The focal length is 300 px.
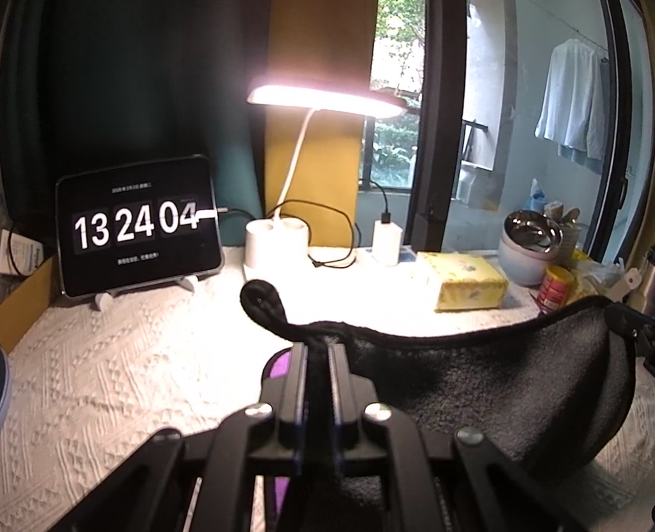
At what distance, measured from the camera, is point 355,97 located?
24.1 cm

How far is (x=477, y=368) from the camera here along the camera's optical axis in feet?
0.517

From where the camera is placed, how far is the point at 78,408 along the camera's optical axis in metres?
0.180

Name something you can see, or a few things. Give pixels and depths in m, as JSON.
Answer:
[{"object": "dark towel", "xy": [488, 394], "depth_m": 0.147}]

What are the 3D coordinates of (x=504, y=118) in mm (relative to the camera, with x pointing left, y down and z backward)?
(-1071, -899, -1405)

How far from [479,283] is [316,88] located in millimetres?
313

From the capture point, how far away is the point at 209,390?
240mm

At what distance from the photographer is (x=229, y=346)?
0.970 feet

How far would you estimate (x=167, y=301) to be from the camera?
352 millimetres

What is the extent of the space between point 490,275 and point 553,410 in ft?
0.883

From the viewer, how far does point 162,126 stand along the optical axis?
1.184 ft

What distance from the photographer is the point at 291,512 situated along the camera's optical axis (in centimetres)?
8.5

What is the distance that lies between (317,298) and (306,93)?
0.254 m

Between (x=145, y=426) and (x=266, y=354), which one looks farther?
(x=266, y=354)

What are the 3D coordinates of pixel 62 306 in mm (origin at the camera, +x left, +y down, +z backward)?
(376, 52, -297)

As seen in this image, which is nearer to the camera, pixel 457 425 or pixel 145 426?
pixel 457 425

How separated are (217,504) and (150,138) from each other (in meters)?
0.468

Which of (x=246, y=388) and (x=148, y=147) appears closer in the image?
(x=246, y=388)
